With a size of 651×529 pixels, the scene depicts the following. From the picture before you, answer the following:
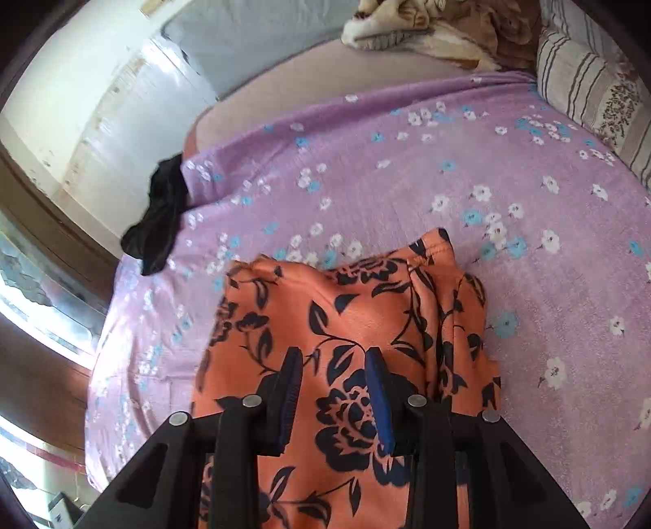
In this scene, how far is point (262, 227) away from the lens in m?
0.367

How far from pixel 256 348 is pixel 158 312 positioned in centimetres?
35.1

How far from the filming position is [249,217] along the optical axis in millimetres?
398

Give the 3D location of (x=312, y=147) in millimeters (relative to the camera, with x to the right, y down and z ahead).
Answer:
(-33, -260, 412)

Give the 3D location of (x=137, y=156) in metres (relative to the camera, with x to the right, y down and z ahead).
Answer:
(-1.360, -0.918, 1.190)

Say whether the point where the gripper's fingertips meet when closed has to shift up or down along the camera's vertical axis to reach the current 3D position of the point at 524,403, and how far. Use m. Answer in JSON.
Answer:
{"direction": "down", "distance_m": 0.045}

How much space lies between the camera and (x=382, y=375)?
9.3 centimetres

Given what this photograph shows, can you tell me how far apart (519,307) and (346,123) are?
40.1 centimetres

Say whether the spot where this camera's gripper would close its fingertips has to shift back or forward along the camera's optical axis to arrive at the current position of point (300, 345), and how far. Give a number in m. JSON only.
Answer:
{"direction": "forward", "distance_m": 0.051}

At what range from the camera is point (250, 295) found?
219 millimetres

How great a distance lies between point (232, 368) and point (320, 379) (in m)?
0.074

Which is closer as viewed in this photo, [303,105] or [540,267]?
[540,267]

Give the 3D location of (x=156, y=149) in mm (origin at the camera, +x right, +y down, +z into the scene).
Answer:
(-1256, -995, 1281)

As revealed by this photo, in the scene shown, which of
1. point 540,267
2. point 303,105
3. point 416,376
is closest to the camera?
point 416,376

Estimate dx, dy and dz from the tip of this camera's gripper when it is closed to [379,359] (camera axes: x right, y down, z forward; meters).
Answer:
(0.020, -0.005, -0.025)

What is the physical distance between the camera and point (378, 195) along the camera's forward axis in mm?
290

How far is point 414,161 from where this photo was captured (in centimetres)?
29.5

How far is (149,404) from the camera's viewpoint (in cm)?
28.6

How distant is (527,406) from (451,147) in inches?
12.62

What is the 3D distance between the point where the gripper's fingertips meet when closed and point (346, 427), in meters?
0.049

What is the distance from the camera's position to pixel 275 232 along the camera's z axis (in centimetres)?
34.4

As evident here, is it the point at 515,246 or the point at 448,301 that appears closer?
the point at 448,301

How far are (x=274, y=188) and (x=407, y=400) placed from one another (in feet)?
1.341

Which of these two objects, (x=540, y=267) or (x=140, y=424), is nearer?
(x=540, y=267)

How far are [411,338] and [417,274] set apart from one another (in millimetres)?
44

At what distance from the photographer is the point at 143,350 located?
0.368 meters

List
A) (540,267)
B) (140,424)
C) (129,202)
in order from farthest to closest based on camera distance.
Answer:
(129,202) > (140,424) > (540,267)
